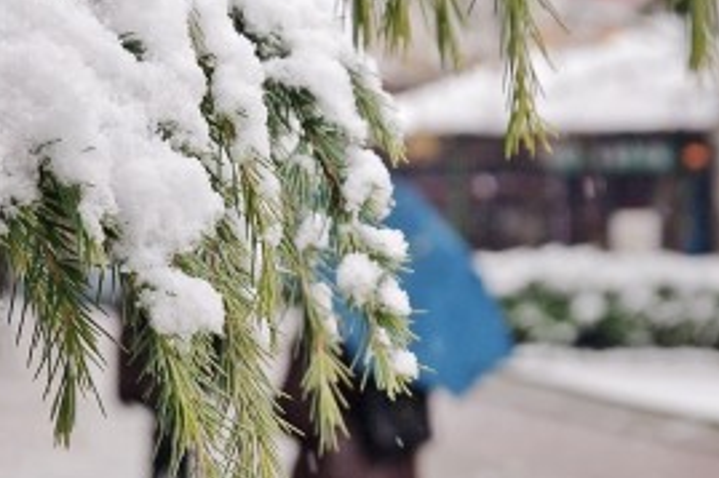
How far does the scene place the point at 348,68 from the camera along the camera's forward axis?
5.21ft

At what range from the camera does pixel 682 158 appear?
32.2 m

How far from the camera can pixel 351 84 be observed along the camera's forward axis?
1.57 meters

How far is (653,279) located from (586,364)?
5.08 feet

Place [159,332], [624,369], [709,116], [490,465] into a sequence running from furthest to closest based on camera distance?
[709,116]
[624,369]
[490,465]
[159,332]

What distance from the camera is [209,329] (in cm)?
125

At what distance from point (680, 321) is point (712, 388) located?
3.20 m

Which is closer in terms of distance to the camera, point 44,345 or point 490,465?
point 44,345

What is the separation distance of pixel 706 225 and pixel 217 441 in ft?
113

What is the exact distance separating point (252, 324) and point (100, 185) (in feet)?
0.58

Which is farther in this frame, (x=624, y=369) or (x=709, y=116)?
(x=709, y=116)

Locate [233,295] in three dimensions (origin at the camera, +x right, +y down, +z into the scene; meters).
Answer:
(-0.09, 0.04, 1.36)

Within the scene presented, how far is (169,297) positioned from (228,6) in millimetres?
305

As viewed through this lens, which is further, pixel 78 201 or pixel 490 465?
pixel 490 465

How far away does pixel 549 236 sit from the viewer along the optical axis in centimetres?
3661

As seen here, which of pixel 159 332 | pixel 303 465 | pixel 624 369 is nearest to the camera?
pixel 159 332

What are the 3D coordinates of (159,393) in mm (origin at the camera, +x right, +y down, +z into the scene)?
(-148, 115, 1337)

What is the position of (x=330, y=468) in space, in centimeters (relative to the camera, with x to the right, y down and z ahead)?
(-9, 73, 571)

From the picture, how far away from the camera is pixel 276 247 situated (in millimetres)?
1427

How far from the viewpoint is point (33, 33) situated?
128 centimetres

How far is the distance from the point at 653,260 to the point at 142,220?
22.2 m

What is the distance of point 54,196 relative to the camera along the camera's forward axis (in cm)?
128

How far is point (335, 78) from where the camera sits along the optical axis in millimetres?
1520
